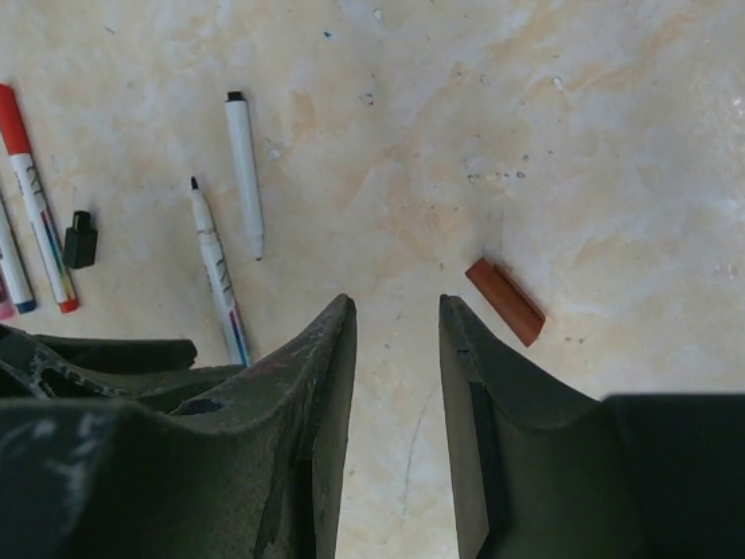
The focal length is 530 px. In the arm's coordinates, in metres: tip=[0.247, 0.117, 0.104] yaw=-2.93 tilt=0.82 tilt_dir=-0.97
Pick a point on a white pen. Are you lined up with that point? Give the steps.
White pen: at (234, 108)
Spot straight below the gripper: (476, 264)
Error right in the picture ≈ -0.121 m
Error up in the picture ≈ 0.070 m
Picture right, in the arm's axes = (cos(yaw), sin(yaw)) = (cos(-2.93), sin(-2.93)) = (-0.978, -0.210)
Picture up, in the arm's axes = (-sin(yaw), cos(yaw)) = (0.210, -0.978)
Move = error right × picture right + error up × picture up = -0.121 × (-0.978, -0.210) + 0.070 × (0.210, -0.978) = (0.133, -0.043) m
Goal = tip + move = (0.247, 0.117) + (0.133, -0.043) = (0.380, 0.074) m
Distance to move = √(0.133² + (-0.043)²) = 0.140 m
Lined up (within 0.02 m)? 0.140 ≥ 0.02, so no
